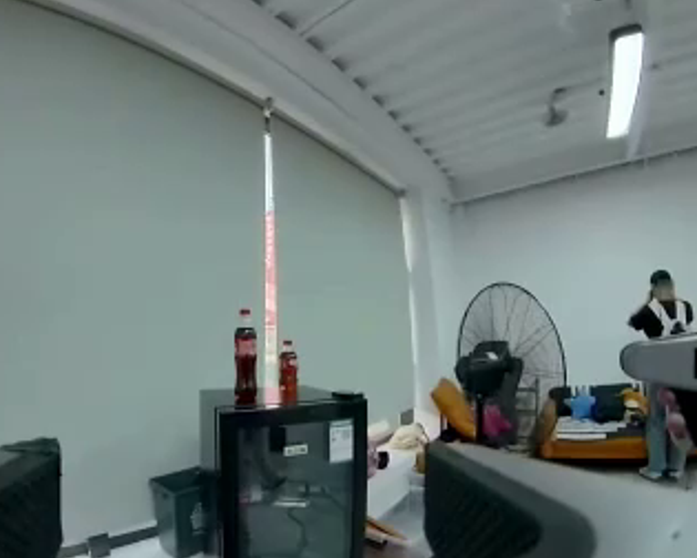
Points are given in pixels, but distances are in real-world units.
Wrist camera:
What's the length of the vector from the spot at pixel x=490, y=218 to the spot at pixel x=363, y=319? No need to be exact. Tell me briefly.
roughly 7 ft
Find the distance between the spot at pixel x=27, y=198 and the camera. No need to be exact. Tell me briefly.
Close to 2 ft.
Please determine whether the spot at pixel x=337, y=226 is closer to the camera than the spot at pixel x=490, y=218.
yes
